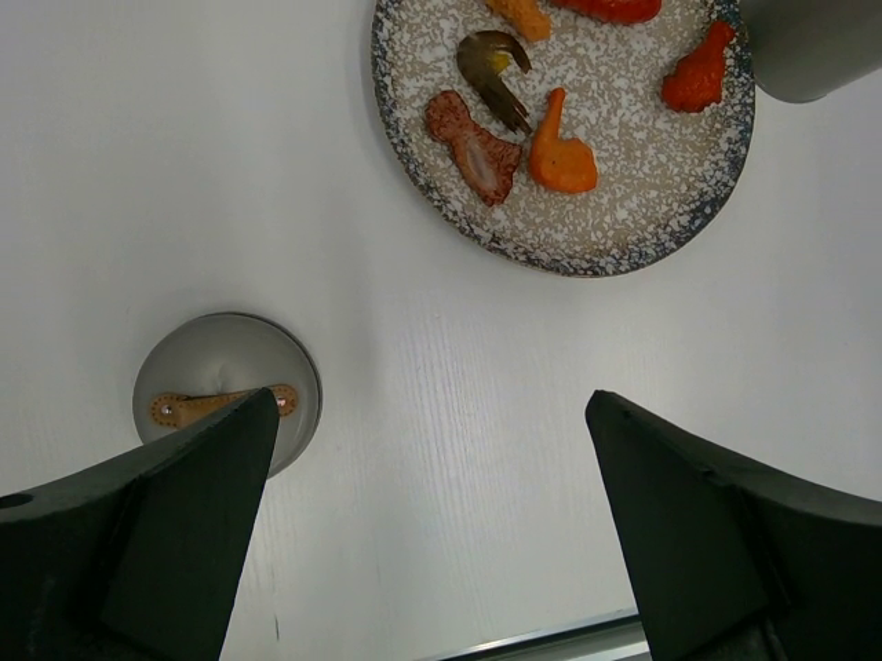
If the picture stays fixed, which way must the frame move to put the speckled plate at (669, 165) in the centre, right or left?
Right.
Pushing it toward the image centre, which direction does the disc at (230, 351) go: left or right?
Right.
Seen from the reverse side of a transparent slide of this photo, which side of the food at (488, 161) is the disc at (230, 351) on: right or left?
Right.
